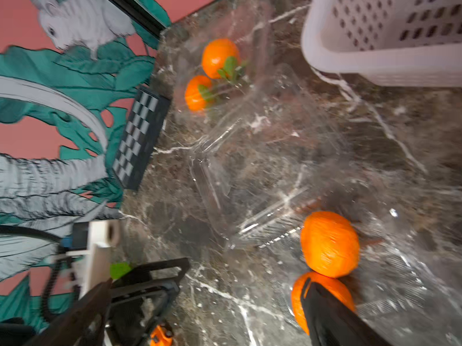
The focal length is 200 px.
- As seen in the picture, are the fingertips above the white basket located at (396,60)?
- No.
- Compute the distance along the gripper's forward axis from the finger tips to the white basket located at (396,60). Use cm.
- Approx. 7.8 centimeters.
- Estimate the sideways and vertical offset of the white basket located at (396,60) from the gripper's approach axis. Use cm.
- Right: 11.7 centimeters, up: 9.6 centimeters.
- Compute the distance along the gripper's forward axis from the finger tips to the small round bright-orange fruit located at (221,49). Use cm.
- Approx. 29.1 centimeters.
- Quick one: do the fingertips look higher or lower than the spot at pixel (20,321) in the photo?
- Higher.
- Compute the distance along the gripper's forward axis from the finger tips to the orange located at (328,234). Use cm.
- Approx. 7.7 centimeters.
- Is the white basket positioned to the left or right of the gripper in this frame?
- Right.
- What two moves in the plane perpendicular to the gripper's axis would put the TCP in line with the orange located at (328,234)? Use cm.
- Right: 11.0 centimeters, down: 3.4 centimeters.
